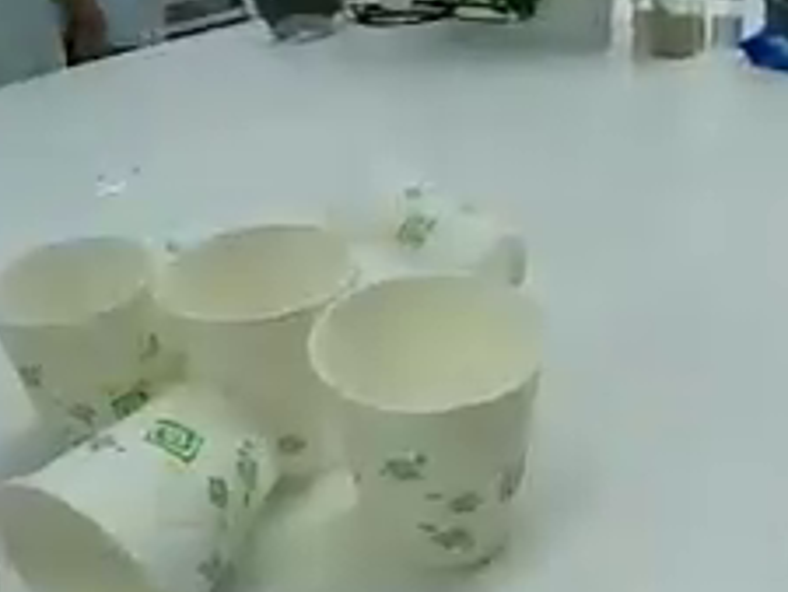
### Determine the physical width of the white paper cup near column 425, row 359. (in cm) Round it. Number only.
5

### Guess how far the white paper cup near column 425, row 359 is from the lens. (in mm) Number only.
233

